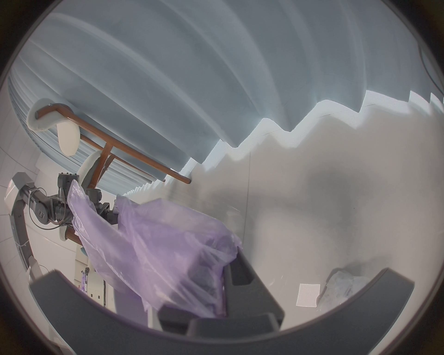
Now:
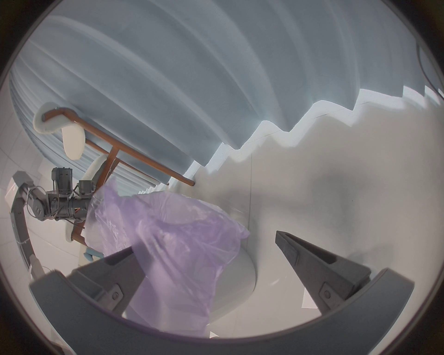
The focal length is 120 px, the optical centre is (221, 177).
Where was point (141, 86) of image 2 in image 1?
[136, 80]
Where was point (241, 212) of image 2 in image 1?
[238, 213]
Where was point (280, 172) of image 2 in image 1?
[279, 173]
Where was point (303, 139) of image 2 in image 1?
[305, 139]
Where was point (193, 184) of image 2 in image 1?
[189, 181]
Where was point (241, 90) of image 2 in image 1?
[242, 86]
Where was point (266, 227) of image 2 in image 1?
[263, 228]
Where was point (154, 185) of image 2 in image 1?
[150, 181]
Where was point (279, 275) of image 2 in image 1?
[275, 278]
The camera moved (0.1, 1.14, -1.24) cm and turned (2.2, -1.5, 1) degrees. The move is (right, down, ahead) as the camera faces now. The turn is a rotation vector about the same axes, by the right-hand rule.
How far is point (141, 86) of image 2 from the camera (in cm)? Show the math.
Same point in image 1: (136, 80)
Lens distortion: too large to triangulate
Depth ≈ 28.7 cm
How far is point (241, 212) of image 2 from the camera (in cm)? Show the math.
Same point in image 1: (238, 213)
Lens distortion: small
Corrected for the turn = (238, 213) rotated by (-2.2, 1.5, -1) degrees = (242, 218)
Parallax in y = 218 − 212 = 6 px, too small to triangulate
Depth ≈ 33.8 cm
